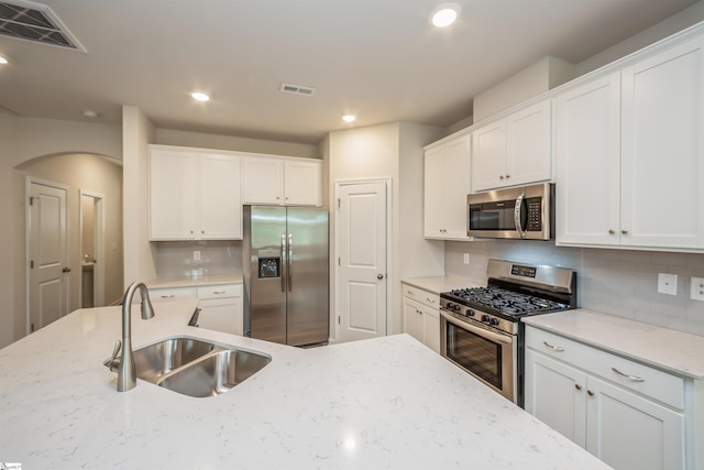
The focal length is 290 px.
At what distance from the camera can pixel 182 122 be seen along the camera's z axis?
3447 mm

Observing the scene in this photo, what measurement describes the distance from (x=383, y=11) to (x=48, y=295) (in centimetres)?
502

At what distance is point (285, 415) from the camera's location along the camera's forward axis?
3.07 ft

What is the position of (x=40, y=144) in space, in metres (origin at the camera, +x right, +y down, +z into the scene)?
(-3.49, -1.01, 3.28)

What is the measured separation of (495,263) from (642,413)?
1.55m

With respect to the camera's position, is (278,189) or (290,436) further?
(278,189)

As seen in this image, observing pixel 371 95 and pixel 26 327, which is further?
pixel 26 327

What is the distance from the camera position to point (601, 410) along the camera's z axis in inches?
58.4

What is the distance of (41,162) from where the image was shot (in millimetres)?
3646

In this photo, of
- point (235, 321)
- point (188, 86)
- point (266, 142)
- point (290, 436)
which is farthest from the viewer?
point (266, 142)

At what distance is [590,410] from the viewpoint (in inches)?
60.2

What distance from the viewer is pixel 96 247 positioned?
4984 millimetres

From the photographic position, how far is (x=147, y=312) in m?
1.44

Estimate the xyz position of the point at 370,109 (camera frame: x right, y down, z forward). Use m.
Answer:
(0.19, -1.31, 3.05)

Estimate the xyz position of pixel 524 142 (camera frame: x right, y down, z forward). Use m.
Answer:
(1.30, -0.70, 2.21)

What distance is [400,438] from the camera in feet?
2.73

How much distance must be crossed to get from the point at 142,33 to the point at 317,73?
1.17m

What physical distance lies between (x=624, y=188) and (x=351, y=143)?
265cm

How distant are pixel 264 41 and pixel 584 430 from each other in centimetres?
299

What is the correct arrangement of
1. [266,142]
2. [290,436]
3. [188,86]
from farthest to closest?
[266,142], [188,86], [290,436]

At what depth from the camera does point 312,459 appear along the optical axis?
755mm

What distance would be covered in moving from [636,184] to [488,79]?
1407 millimetres

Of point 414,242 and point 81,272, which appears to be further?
point 81,272
